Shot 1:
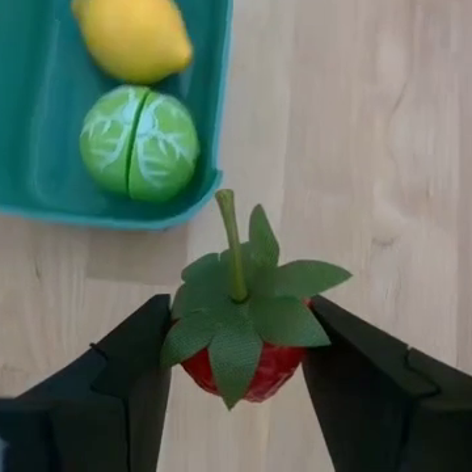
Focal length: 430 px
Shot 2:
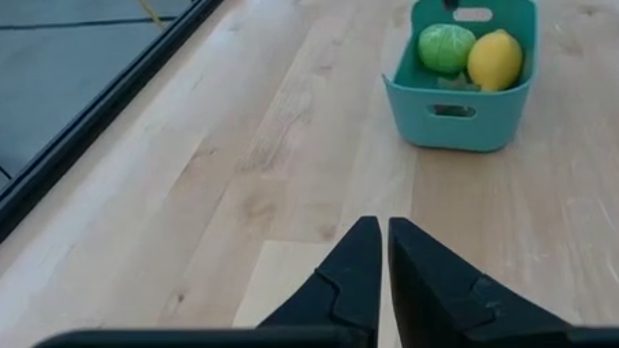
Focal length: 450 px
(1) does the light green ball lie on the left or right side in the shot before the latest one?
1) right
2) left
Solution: 2
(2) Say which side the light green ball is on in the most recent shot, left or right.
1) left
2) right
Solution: 2
